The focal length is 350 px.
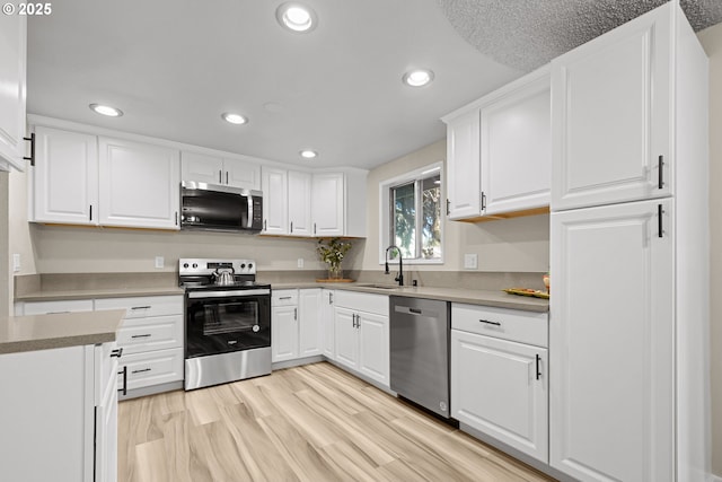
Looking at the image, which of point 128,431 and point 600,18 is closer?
point 600,18

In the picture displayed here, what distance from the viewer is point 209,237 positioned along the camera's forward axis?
3.74 m

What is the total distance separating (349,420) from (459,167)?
198cm

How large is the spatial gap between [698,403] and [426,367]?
4.49 feet

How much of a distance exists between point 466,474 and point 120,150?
3.58 metres

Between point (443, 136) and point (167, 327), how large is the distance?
2.93 m

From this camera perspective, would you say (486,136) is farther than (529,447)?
Yes

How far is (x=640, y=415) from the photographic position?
1.40 metres

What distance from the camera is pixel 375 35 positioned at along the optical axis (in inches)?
68.9

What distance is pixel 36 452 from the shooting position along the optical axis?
38.6 inches

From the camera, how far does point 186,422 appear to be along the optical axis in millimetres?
2396

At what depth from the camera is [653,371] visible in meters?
1.37

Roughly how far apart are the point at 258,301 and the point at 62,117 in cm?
218

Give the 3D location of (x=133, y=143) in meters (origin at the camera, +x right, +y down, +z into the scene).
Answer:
(-2.05, -0.87, 3.12)

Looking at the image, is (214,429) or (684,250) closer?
(684,250)

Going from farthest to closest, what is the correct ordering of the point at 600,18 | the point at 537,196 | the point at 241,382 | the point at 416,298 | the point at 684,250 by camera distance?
1. the point at 241,382
2. the point at 416,298
3. the point at 537,196
4. the point at 600,18
5. the point at 684,250

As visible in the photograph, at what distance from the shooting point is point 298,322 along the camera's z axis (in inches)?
143

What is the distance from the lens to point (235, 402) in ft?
8.95

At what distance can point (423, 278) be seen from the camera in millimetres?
3373

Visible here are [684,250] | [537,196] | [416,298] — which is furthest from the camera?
[416,298]

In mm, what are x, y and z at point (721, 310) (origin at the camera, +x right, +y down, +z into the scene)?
(1651, 320, 1585)

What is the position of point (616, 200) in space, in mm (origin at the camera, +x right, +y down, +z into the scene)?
(1101, -175, 1491)

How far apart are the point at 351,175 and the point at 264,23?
8.34ft
